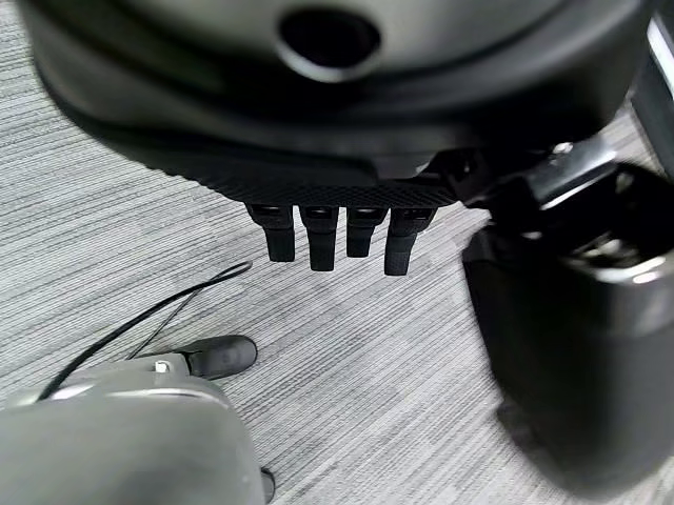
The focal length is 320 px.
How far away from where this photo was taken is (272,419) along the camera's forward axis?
0.558m

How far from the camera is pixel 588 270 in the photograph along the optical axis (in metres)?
0.068

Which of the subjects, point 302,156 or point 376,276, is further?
point 376,276

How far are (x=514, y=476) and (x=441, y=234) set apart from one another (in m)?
0.559

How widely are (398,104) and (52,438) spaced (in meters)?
0.255

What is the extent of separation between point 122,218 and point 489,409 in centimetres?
80.6

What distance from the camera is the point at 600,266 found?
6.8 cm

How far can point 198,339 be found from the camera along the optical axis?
53.7 cm

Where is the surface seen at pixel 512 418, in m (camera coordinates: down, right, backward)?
(0.043, 0.045, -0.090)

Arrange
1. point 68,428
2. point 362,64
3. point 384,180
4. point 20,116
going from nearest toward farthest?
point 362,64
point 384,180
point 68,428
point 20,116

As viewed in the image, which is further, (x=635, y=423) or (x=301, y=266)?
(x=301, y=266)

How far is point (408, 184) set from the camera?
3.59 inches

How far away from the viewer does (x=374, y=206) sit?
0.356 ft

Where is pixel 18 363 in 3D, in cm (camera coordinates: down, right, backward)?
(14.5, -48.7, -46.5)

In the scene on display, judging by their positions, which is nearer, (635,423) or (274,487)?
(635,423)

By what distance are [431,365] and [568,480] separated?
62.6 cm

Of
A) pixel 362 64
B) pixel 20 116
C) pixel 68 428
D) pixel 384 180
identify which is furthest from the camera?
pixel 20 116

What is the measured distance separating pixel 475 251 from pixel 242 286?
1.748 feet

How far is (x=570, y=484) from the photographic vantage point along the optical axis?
8.2 centimetres

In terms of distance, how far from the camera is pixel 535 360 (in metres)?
0.069

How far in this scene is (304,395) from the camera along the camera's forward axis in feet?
1.910

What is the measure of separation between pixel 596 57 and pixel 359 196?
6.2cm

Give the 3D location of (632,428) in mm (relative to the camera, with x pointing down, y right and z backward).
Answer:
(33, 57, -64)
